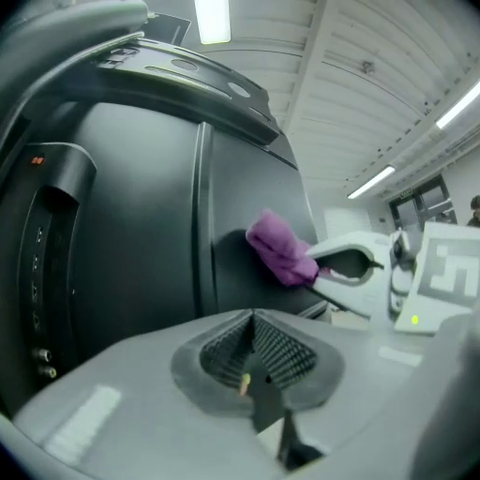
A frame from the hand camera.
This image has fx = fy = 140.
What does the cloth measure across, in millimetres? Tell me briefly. The real width of the cloth is roughly 50 millimeters.
